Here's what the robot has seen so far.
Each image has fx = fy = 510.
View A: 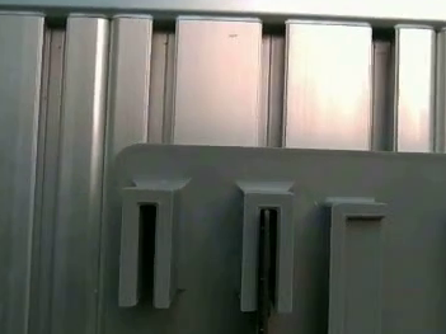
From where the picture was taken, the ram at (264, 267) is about 5.8 inches away.
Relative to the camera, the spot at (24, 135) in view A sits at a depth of 7.0 inches.
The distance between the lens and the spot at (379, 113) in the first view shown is 7.2 inches.
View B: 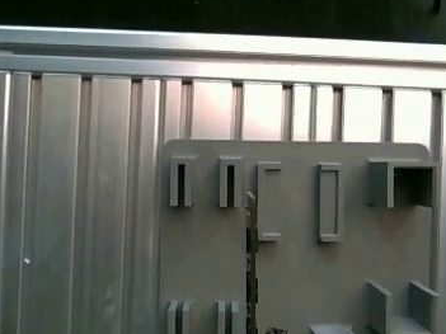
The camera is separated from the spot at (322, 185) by 15.1 inches.
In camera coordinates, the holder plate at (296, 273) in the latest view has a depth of 15.4 inches.
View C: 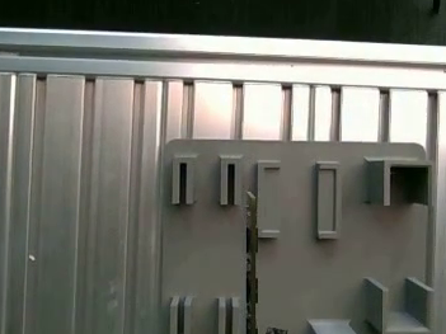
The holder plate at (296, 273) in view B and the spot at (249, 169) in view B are 3.5 inches apart.
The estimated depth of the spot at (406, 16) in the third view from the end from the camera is 7.1 inches.
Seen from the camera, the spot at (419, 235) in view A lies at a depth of 6.8 inches.
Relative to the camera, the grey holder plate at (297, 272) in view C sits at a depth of 15.7 inches.
